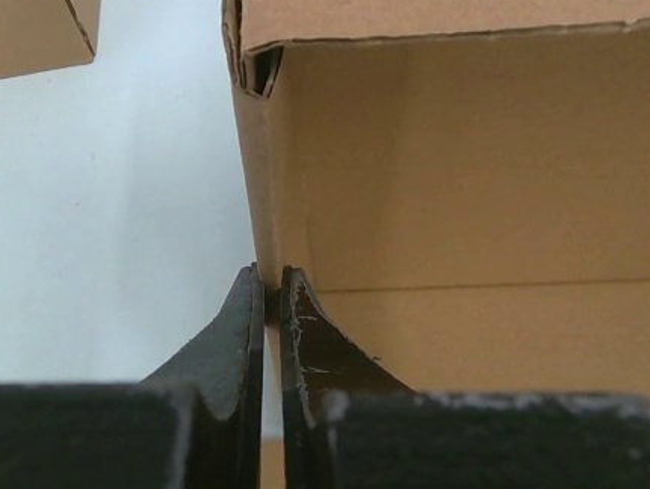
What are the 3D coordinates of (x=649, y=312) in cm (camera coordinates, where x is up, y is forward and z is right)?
(-2.7, 25.2, 13.2)

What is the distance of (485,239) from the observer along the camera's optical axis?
9.15 inches

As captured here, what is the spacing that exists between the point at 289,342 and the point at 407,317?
157mm

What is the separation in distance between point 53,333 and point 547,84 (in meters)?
0.217

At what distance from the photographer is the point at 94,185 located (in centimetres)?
28.5

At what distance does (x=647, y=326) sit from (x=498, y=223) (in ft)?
0.266

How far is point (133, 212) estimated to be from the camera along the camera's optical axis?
278mm

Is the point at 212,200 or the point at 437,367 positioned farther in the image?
the point at 212,200

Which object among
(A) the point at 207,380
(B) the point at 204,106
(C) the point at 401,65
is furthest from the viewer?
(B) the point at 204,106

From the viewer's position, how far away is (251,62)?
3.87 inches

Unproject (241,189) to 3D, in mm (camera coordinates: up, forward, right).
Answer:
(26, 282, -41)

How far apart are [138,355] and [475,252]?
0.146 m

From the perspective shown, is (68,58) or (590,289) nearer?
(590,289)

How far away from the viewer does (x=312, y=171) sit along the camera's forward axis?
19.8 centimetres

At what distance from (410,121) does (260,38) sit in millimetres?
96

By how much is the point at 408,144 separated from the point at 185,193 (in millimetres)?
131

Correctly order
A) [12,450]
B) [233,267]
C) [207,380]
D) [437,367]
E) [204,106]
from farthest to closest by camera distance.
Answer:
1. [204,106]
2. [233,267]
3. [437,367]
4. [207,380]
5. [12,450]

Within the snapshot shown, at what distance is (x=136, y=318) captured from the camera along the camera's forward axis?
0.837 ft

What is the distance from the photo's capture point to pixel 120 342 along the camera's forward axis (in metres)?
0.251

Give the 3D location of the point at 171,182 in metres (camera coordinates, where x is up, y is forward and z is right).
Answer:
(0.031, 0.285, -0.076)

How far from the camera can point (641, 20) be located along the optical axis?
9.8 centimetres

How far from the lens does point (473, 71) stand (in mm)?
171

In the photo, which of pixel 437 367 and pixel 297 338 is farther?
pixel 437 367
